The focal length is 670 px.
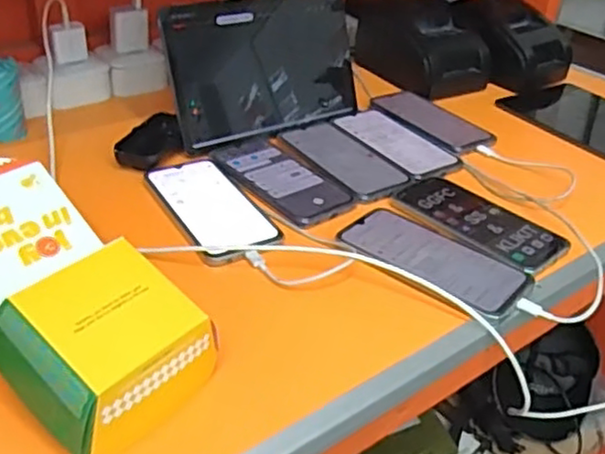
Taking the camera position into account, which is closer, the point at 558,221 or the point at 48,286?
the point at 48,286

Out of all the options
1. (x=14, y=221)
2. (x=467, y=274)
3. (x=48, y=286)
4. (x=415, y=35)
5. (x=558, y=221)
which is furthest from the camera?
(x=415, y=35)

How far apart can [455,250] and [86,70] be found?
53.3 cm

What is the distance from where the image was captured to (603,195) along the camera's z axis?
0.713 m

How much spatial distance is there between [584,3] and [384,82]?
3.511ft

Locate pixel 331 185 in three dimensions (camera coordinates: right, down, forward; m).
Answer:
(0.031, -0.045, 0.708)

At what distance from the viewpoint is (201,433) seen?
0.525 m

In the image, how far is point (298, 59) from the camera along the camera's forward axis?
2.713 feet

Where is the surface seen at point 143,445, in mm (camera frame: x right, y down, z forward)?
(-117, 160, 502)

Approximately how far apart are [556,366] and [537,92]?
0.504 metres

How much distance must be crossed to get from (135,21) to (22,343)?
1.907 feet

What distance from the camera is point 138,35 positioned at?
891mm

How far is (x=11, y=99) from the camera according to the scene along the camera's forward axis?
75.1 centimetres

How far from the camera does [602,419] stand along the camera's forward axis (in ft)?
3.702

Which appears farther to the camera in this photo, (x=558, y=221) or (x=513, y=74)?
(x=513, y=74)

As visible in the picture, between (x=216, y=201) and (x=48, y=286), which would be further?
(x=216, y=201)

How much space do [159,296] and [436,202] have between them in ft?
1.119

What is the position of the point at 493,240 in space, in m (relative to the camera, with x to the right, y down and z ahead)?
(0.183, 0.012, 0.635)

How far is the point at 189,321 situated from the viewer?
44.2 cm

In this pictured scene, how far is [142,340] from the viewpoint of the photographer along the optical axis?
42.2 cm

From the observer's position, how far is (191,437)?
1.713 feet

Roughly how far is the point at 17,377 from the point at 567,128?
179.5cm

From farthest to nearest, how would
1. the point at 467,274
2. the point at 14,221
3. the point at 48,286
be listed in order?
1. the point at 467,274
2. the point at 14,221
3. the point at 48,286
